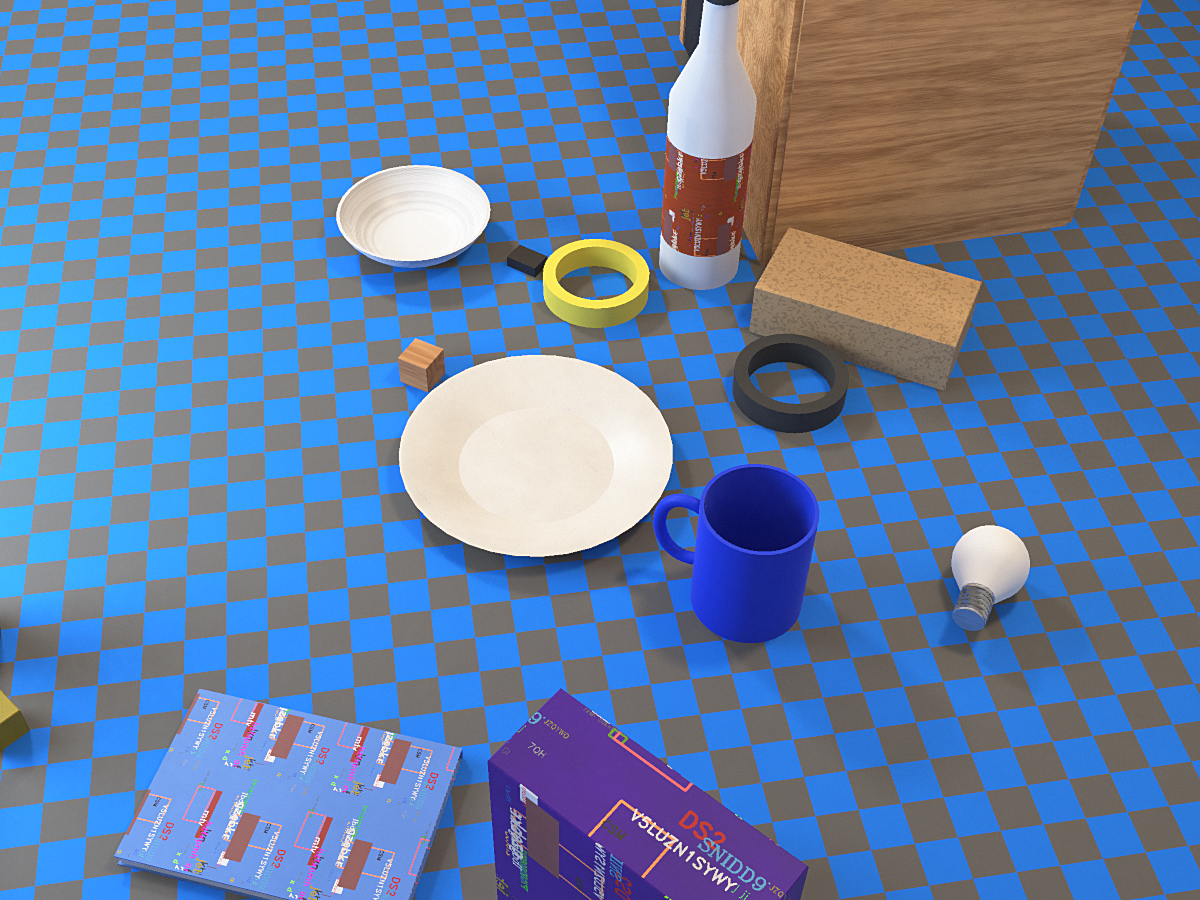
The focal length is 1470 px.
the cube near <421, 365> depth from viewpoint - 1.26 metres.
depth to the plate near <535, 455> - 1.23 metres.
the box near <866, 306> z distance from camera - 1.29 metres.
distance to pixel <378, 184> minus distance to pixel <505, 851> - 0.57 metres.
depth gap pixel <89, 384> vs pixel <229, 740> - 0.25 metres.
